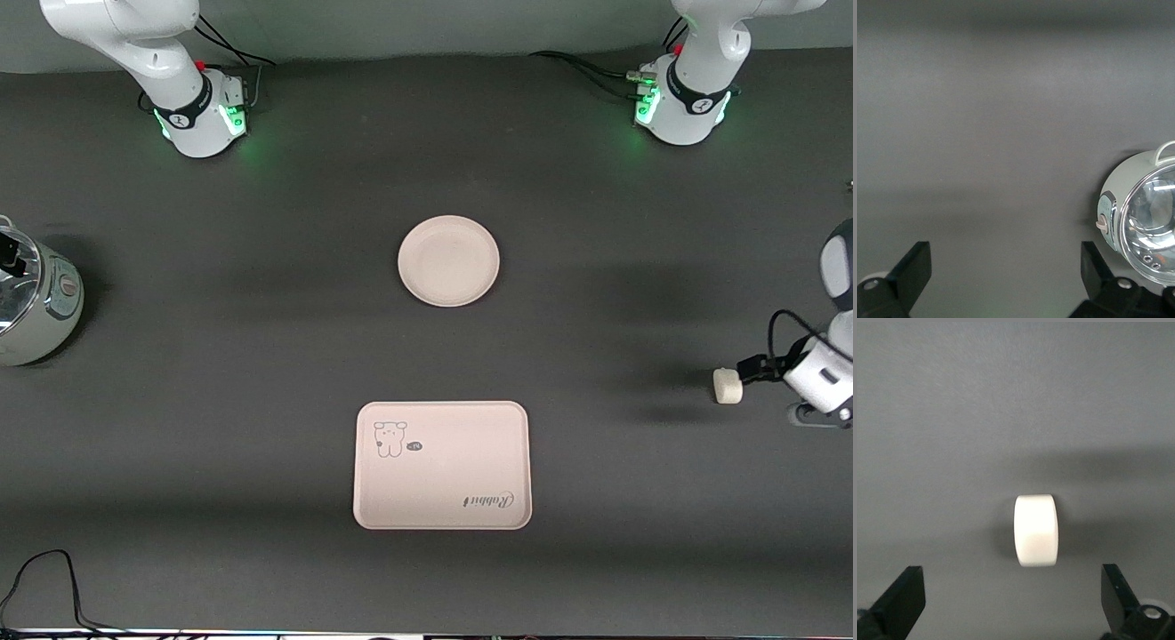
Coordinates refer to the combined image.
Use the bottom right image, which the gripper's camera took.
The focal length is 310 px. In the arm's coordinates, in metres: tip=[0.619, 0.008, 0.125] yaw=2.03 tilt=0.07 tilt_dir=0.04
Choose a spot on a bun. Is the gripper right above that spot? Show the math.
Bun: pixel (1036, 530)
Going straight down, the gripper lands at: (1023, 528)
Offset right in the image ≈ 0.010 m
Offset up in the image ≈ -0.002 m
Image right, in the arm's axes = (cos(yaw), sin(yaw)) = (cos(2.03), sin(2.03)) = (-0.443, 0.896)
Image up, in the arm's axes = (-sin(yaw), cos(yaw)) = (-0.896, -0.443)
Move = offset right × image right + offset up × image up = 0.010 × (-0.443, 0.896) + (-0.002) × (-0.896, -0.443) = (-0.003, 0.010) m
Goal = tip + move = (0.619, 0.008) + (-0.003, 0.010) = (0.616, 0.018) m
Distance to move = √((-0.003)² + 0.010²) = 0.010 m
Lined up (within 0.02 m)? 0.010 < 0.02, so yes
